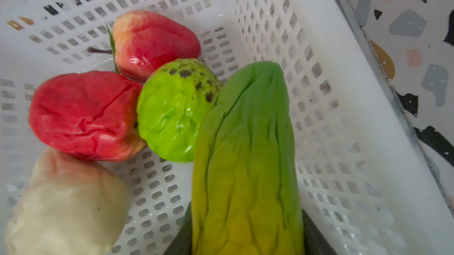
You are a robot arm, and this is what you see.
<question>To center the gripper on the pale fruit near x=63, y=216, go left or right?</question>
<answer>left</answer>
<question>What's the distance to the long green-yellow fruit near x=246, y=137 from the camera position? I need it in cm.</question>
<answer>7.2</answer>
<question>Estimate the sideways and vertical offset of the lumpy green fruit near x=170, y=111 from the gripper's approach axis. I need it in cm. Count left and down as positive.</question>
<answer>(4.9, -3.7)</answer>
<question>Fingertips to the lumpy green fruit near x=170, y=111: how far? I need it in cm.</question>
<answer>7.5</answer>
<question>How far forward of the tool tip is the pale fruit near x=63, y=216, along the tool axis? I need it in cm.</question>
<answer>1.4</answer>
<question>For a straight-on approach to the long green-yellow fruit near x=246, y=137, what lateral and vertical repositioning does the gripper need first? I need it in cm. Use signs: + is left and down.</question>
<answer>(0.0, -4.8)</answer>
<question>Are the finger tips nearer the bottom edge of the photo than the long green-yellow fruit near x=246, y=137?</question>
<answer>yes</answer>
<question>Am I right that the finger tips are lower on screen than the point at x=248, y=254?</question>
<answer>no</answer>
